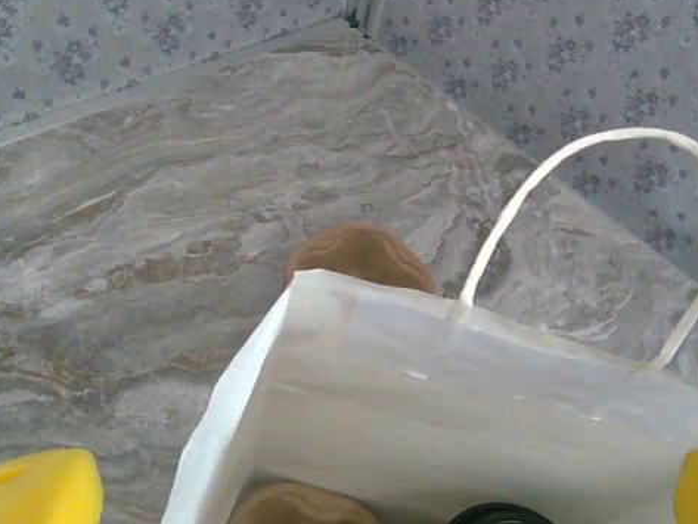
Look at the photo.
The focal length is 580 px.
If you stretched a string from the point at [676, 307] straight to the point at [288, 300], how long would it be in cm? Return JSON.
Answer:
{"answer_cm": 54.8}
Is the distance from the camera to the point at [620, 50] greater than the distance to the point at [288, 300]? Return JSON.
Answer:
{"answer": true}
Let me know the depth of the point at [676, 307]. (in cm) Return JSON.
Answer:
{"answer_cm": 60.6}
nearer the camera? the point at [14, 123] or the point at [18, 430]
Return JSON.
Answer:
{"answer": "point at [18, 430]"}
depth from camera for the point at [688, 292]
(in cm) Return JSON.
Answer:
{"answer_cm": 62.2}
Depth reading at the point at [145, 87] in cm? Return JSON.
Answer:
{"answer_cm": 66.0}
